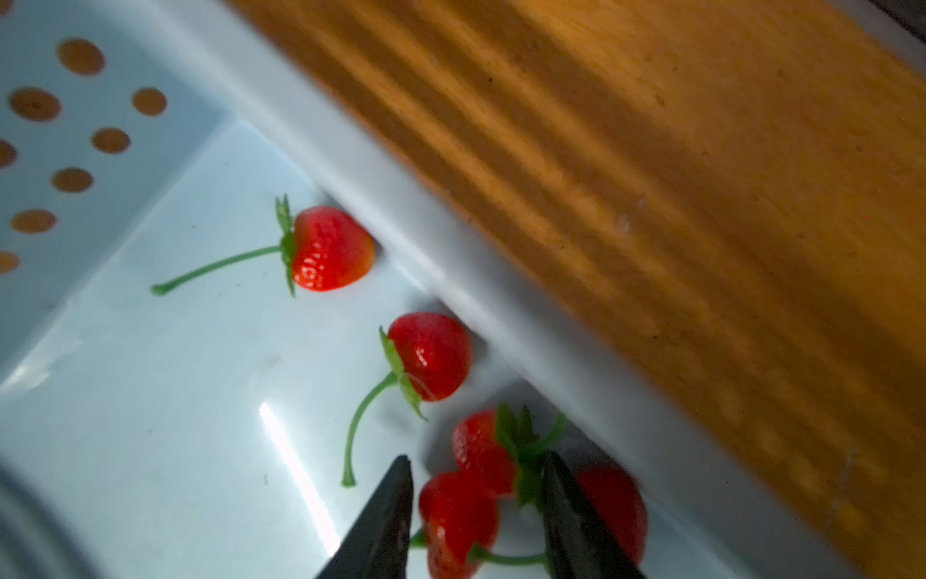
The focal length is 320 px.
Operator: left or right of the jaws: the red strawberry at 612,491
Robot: I'm going with right.
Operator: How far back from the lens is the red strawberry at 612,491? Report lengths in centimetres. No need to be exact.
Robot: It's 9 centimetres away.
